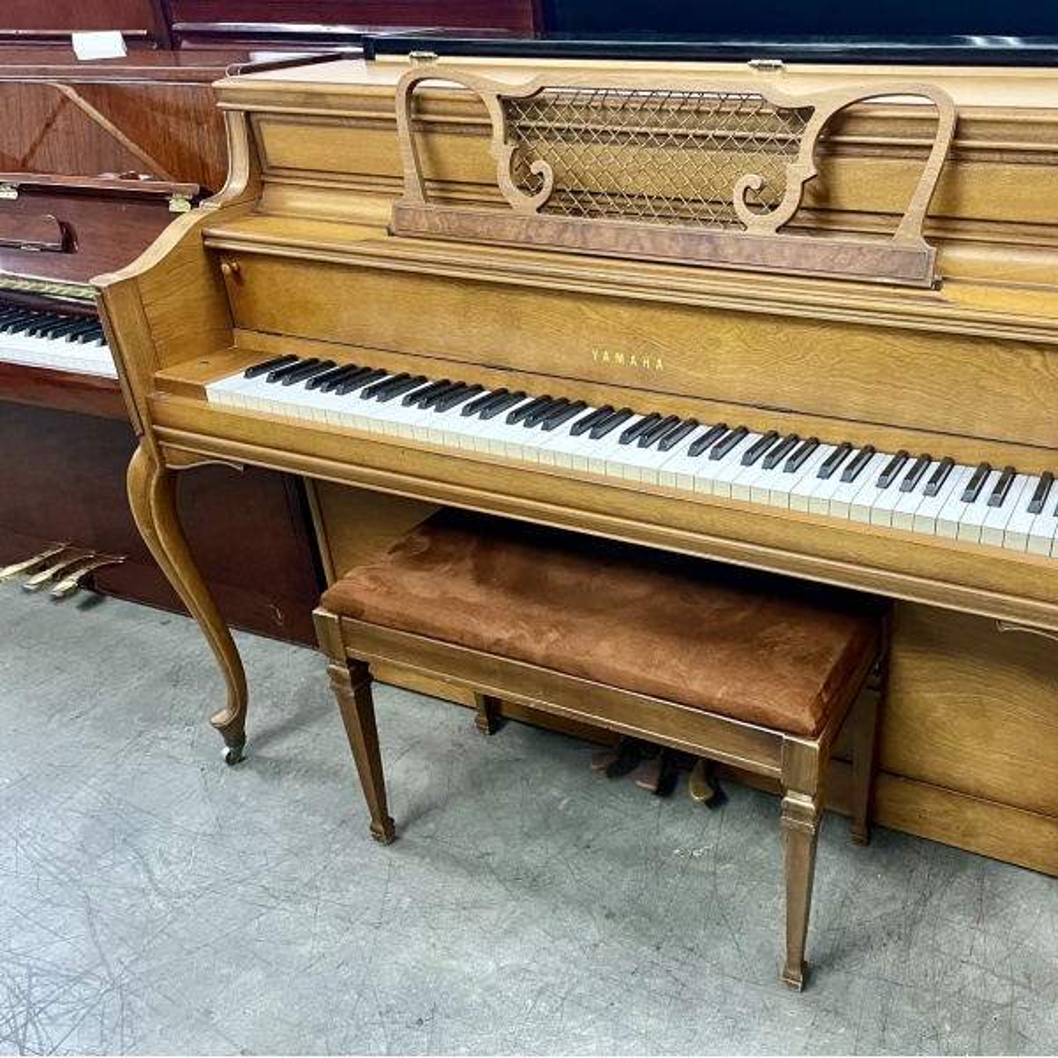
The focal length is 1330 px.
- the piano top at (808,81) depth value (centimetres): 179
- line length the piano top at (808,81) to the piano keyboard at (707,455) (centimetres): 55
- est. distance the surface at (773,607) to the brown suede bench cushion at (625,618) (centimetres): 19
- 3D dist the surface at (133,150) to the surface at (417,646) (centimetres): 105
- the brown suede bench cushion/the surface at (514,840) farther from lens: surface at (514,840)
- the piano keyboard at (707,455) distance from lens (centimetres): 163
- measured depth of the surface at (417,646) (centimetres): 177
